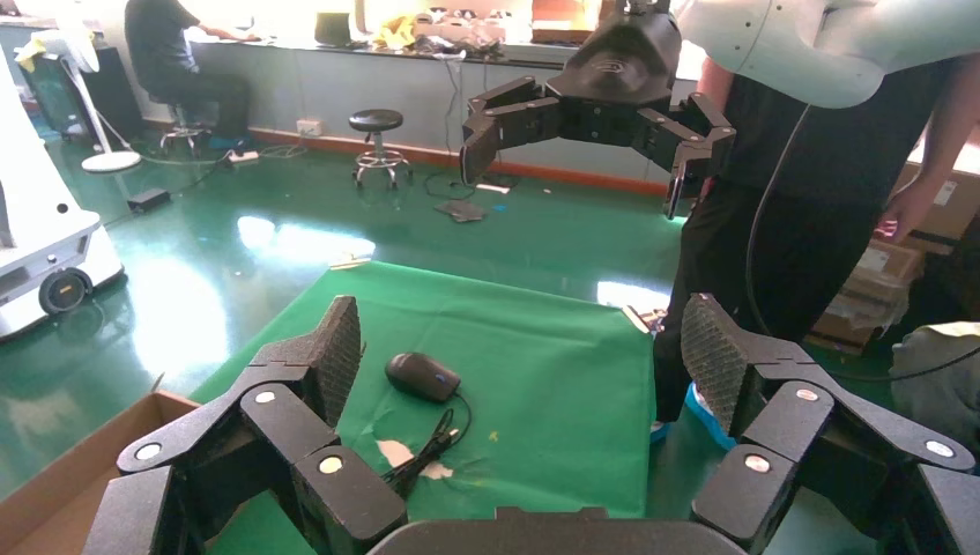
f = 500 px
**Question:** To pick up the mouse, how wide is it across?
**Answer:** roughly 2.2 in

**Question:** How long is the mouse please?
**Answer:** roughly 4.2 in

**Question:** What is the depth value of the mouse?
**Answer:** roughly 26.3 in

